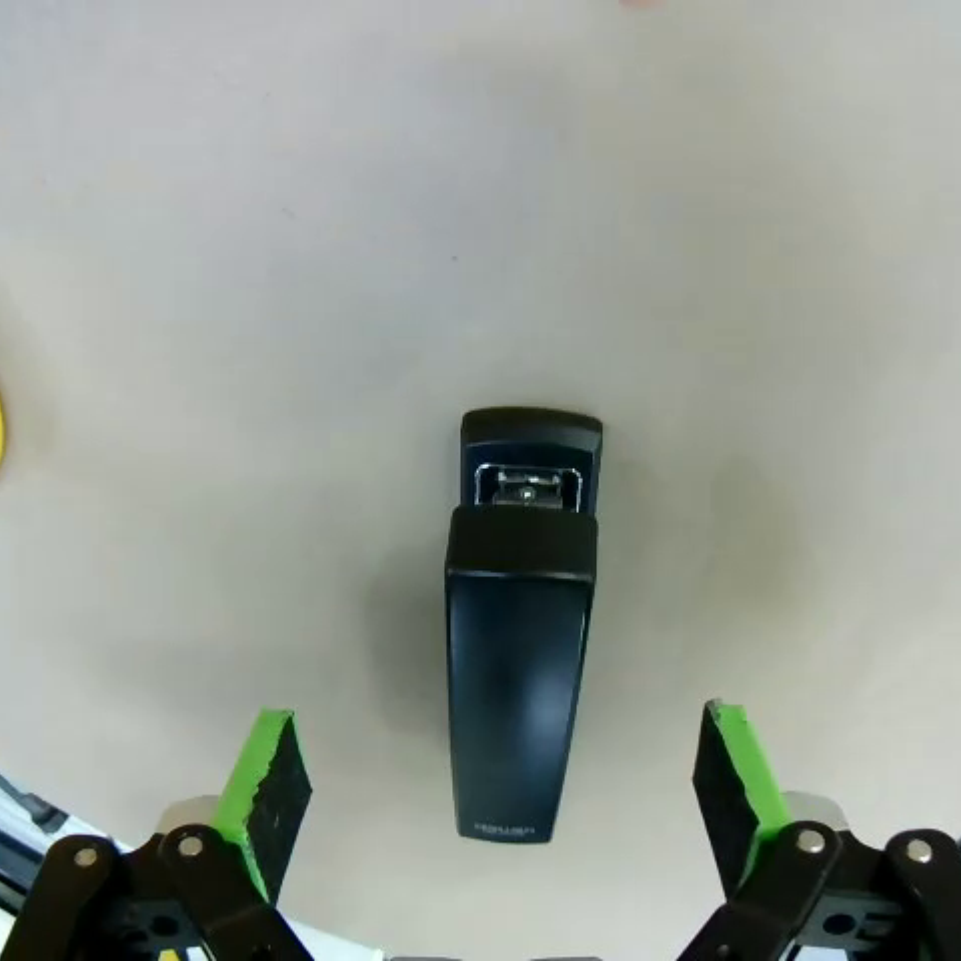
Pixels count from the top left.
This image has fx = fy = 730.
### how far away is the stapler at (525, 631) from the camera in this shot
13.1 cm from the camera.

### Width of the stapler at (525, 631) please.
2.6 cm, roughly.

